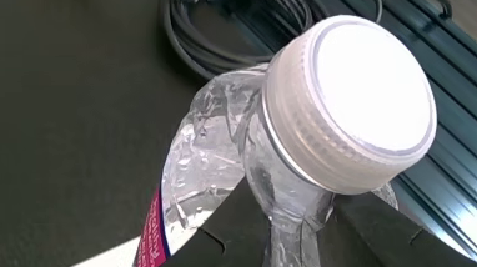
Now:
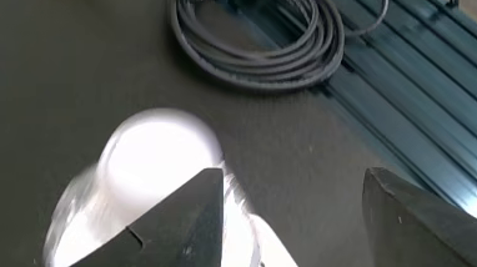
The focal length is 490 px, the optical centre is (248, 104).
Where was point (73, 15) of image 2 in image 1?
[64, 13]
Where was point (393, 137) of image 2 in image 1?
hidden
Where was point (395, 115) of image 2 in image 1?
hidden
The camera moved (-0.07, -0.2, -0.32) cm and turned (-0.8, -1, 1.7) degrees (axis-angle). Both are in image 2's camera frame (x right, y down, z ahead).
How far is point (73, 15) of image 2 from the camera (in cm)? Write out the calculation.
Match in image 1: (64, 13)
Lens distortion: small
Without the rotation = (64, 13) rotated by (0.8, 1, -1.7) degrees = (71, 12)
Parallax in y = 12 - 15 = -3 px, too small to triangulate
Depth by eye ≈ 41.9 cm
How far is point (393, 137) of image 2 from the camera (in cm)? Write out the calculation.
Match in image 1: hidden, so can't triangulate
Depth by eye ≈ 42.1 cm
